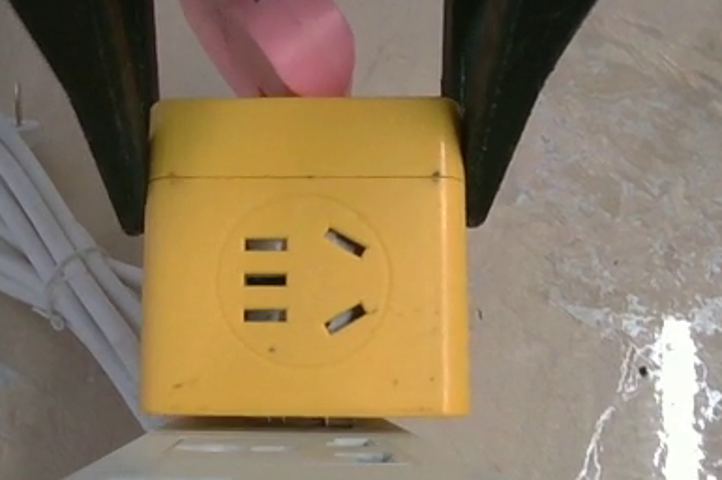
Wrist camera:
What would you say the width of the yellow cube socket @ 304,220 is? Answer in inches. Looks like 2.2 in.
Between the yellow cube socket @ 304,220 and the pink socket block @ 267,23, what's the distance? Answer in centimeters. It's about 3.7 cm.
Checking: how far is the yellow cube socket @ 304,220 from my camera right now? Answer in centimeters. 13.1 cm from the camera.
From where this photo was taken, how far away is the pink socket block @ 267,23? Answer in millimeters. About 134 mm from the camera.
